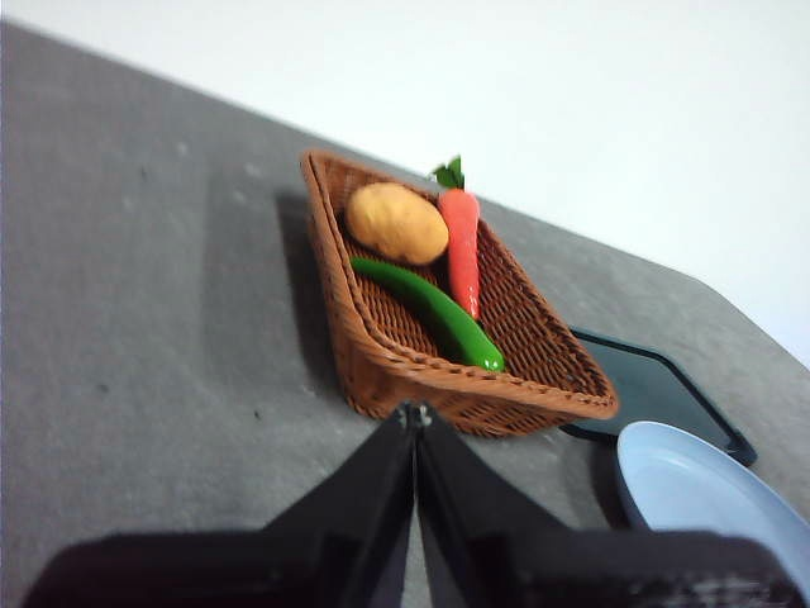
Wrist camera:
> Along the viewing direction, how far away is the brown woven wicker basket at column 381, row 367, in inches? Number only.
11.4
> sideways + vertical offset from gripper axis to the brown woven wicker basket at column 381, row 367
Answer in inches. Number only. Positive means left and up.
[0.7, -2.4]
